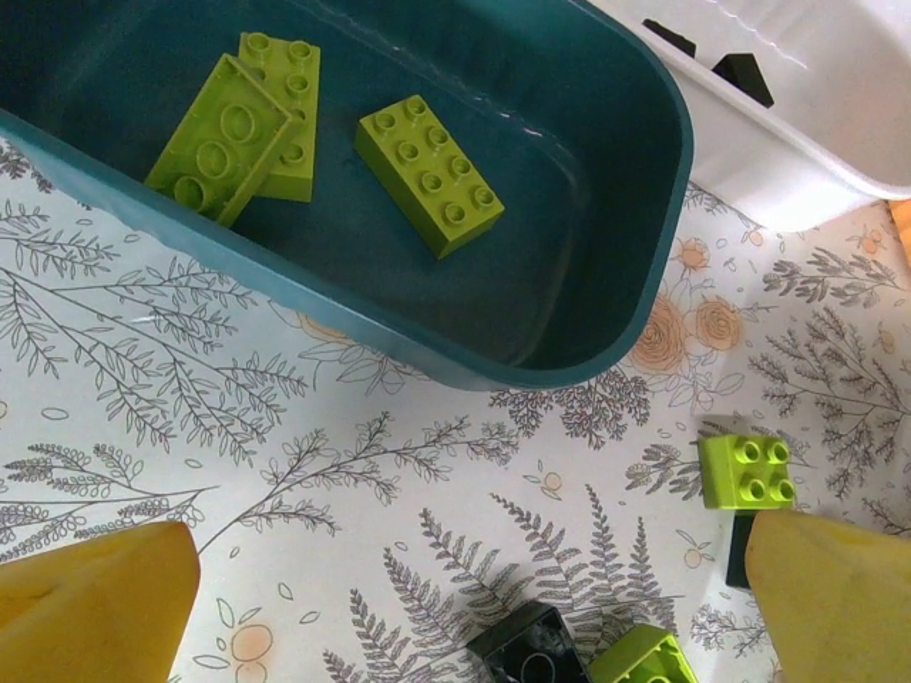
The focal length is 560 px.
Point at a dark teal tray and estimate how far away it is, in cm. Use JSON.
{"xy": [564, 110], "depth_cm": 25.9}
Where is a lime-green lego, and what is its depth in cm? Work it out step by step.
Pixel: (403, 141)
Edge pixels: (393, 197), (458, 149)
Apparent size = √((458 − 393)² + (197 − 149)²) = 81 px
Real size ≈ 3.5 cm
Depth = focal length × real size ÷ apparent size = 560 × 3.5 ÷ 81 = 24.2 cm
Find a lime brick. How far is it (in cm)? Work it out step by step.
Pixel: (235, 131)
Edge pixels: (183, 117), (268, 169)
Apparent size = √((268 − 183)² + (169 − 117)²) = 100 px
Real size ≈ 3.3 cm
Depth = focal length × real size ÷ apparent size = 560 × 3.3 ÷ 100 = 18.5 cm
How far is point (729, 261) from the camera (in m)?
0.297
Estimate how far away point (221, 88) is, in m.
0.191
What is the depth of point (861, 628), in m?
0.068
